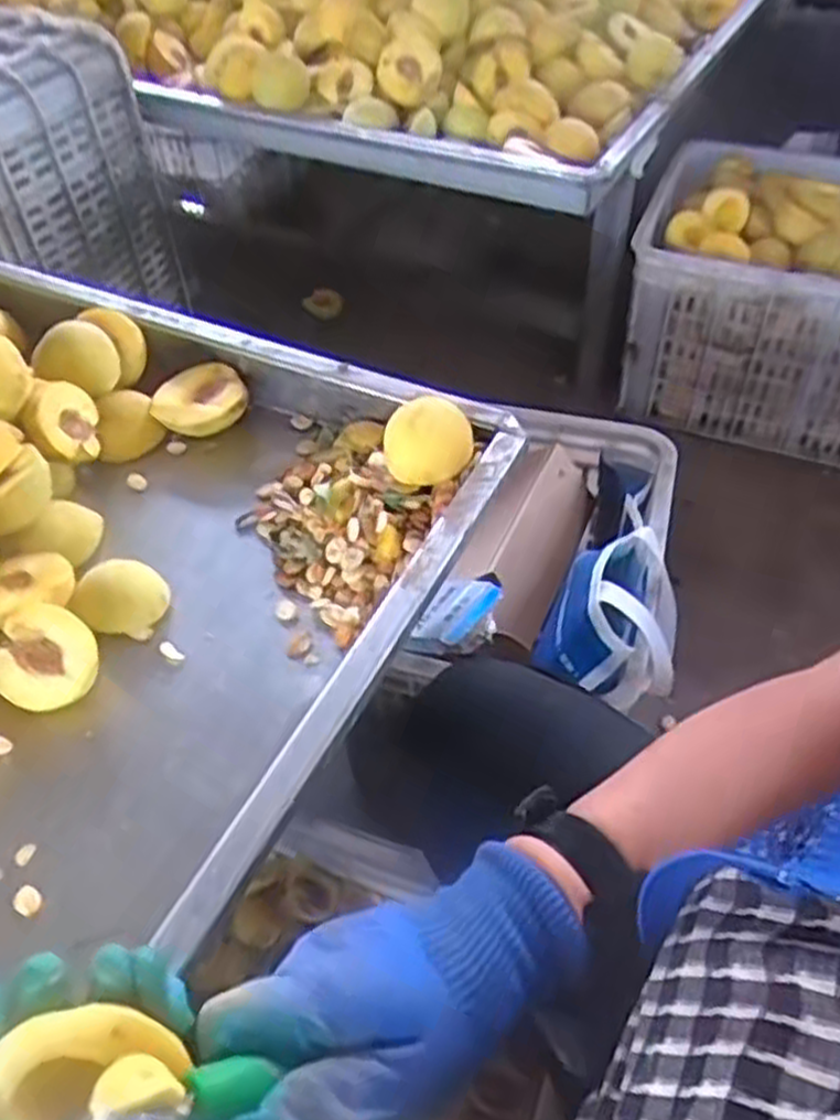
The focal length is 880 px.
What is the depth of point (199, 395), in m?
0.715
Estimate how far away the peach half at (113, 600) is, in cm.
60.3
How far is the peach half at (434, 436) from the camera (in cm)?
64.4
